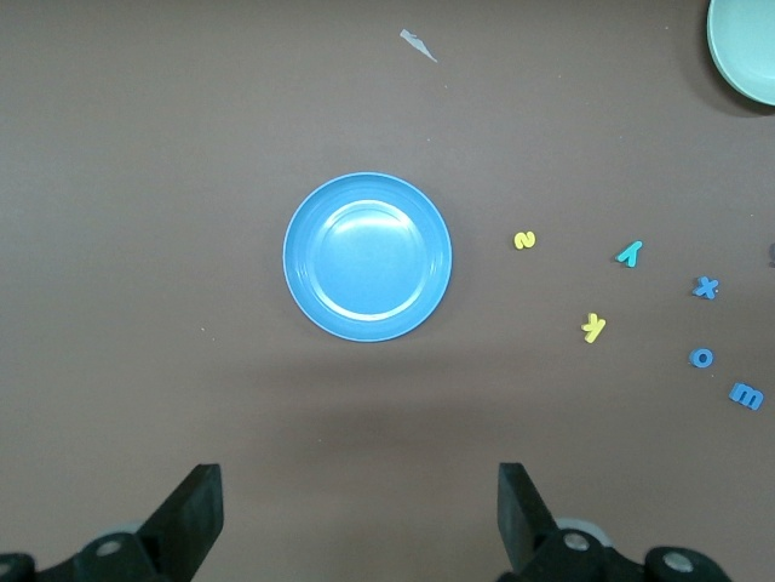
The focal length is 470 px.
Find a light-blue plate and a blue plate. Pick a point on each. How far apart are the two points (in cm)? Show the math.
Light-blue plate: pixel (741, 24), depth ≈ 54.6 cm
Blue plate: pixel (367, 251), depth ≈ 56.6 cm
Offset across the image ≈ 51.1 cm
Depth offset = 56.6 - 54.6 = 2.0 cm
Straight-line distance = √(offset across the image² + depth offset²) = √(51.1² + 2.0²) = 51.1 cm
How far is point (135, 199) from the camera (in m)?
0.563
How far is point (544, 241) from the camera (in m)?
0.573
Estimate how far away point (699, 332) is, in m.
0.586
